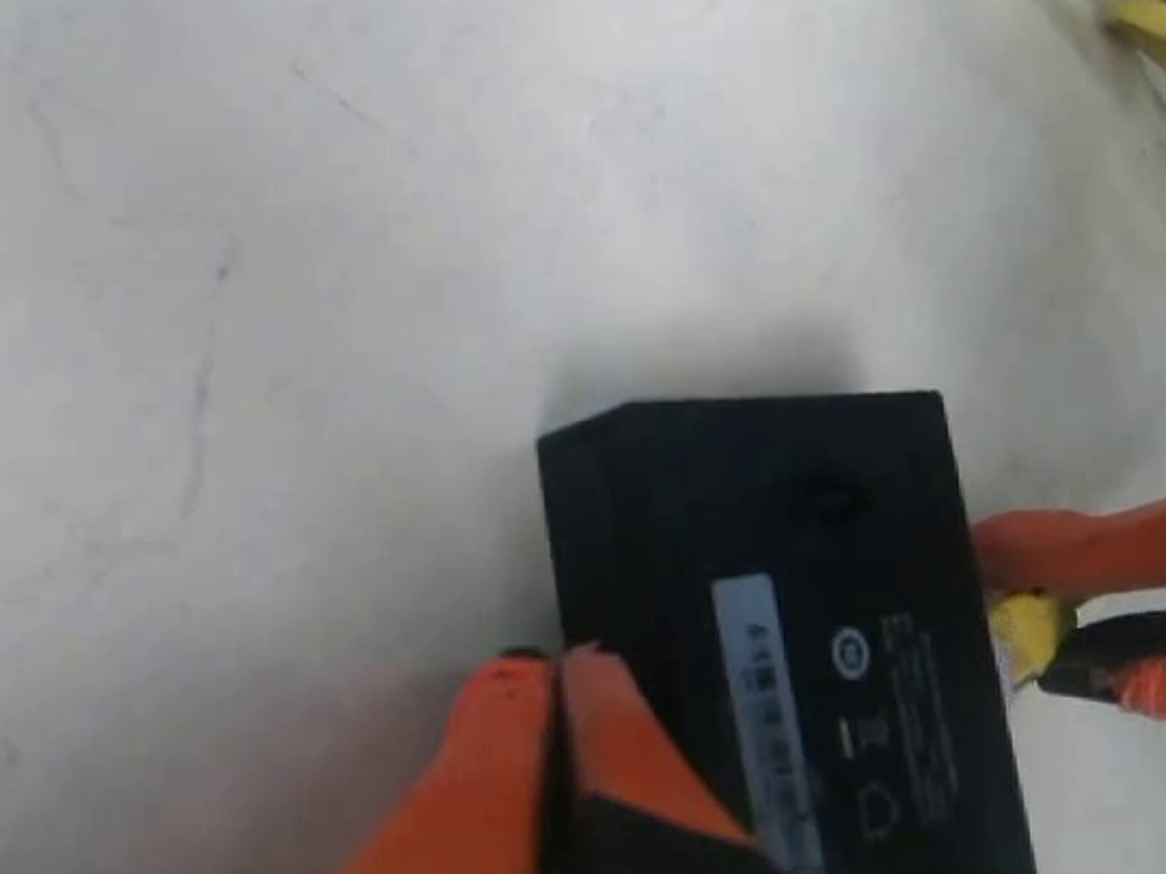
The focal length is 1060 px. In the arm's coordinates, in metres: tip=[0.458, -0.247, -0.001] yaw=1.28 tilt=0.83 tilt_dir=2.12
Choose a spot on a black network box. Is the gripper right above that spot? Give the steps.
Black network box: pixel (769, 553)
Going straight down, the gripper lands at: (502, 722)
Error right in the picture ≈ 0.018 m
Error up in the picture ≈ 0.019 m
Picture right, in the arm's axes = (cos(yaw), sin(yaw)) = (cos(1.28), sin(1.28)) = (0.287, 0.958)
Picture up, in the arm's axes = (-sin(yaw), cos(yaw)) = (-0.958, 0.287)
Move = error right × picture right + error up × picture up = 0.018 × (0.287, 0.958) + 0.019 × (-0.958, 0.287) = (-0.013, 0.023) m
Goal = tip + move = (0.458, -0.247) + (-0.013, 0.023) = (0.445, -0.224) m
Distance to move = √((-0.013)² + 0.023²) = 0.026 m
Lined up (within 0.02 m)? 0.026 ≥ 0.02, so no
